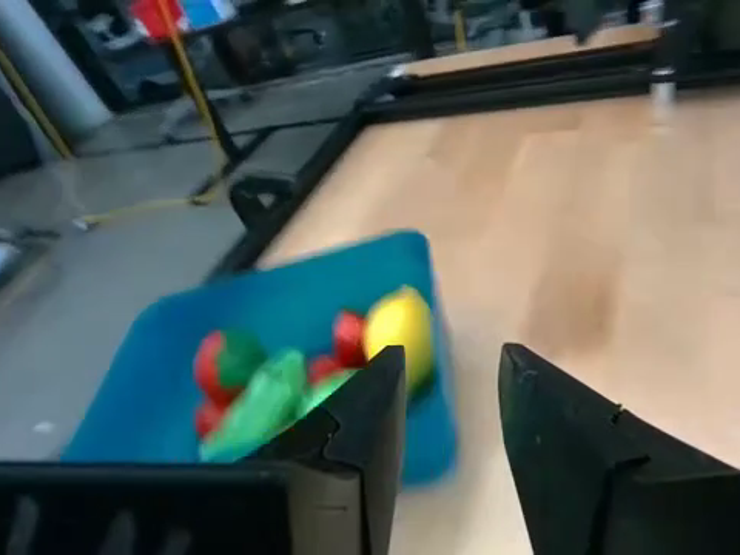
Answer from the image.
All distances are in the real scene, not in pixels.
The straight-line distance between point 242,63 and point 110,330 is 2.3 meters.
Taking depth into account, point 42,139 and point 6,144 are 0.2 meters apart.
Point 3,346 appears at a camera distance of 2.3 meters.
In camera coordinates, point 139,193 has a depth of 3.2 meters.
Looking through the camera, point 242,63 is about 3.6 meters away.
